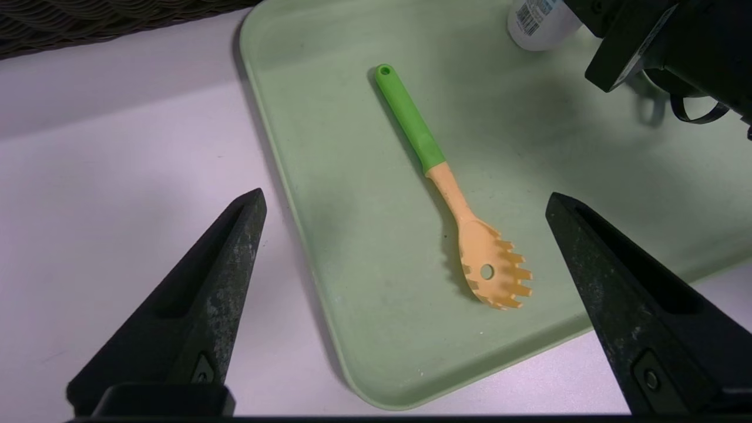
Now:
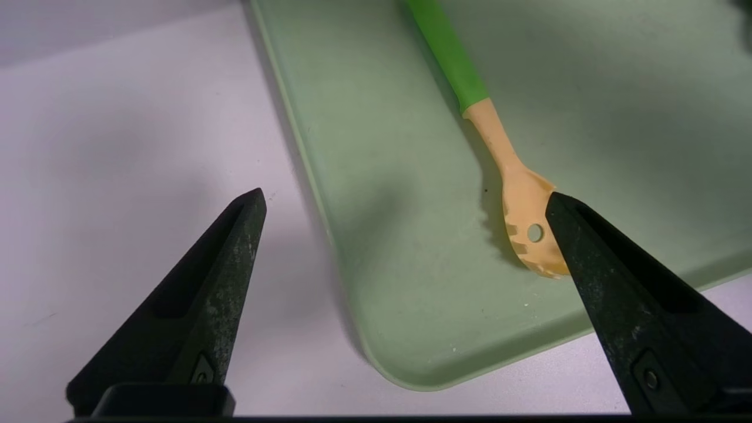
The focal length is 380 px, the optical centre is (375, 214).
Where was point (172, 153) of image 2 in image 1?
[178, 206]
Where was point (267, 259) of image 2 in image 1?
[259, 297]
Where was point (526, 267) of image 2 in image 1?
[480, 300]
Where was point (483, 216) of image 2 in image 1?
[443, 258]
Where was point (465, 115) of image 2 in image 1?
[427, 175]
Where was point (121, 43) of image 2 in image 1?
[137, 113]
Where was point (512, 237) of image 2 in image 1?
[467, 275]
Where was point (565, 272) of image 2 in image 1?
[511, 304]
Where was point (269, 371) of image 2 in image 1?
[260, 397]
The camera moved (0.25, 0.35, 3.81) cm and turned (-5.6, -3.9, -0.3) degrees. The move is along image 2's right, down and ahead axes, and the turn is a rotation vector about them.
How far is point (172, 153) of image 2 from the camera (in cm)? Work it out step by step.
Match in image 1: (178, 206)
Lens distortion: small
Without the rotation = (178, 206) rotated by (5.6, 3.9, 0.3) degrees = (209, 169)
Parallax in x = 209 - 172 = 37 px
Pixels from centre = 209 - 375 = -166 px
Depth = (focal length * move right - pixels from centre * move ahead) / parallax = (380 * 0.25 - (-166) * 3.81) / 37 = (95 - (-632.46)) / 37 = 727.46 / 37 = 19.7 cm
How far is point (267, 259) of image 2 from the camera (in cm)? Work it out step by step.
Match in image 1: (259, 297)
Lens distortion: small
Without the rotation = (259, 297) rotated by (5.6, 3.9, 0.3) degrees = (288, 257)
Parallax in x = 288 - 267 = 21 px
Pixels from centre = 288 - 375 = -87 px
Depth = (focal length * move right - pixels from centre * move ahead) / parallax = (380 * 0.25 - (-87) * 3.81) / 21 = (95 - (-331.47)) / 21 = 426.47 / 21 = 20.3 cm
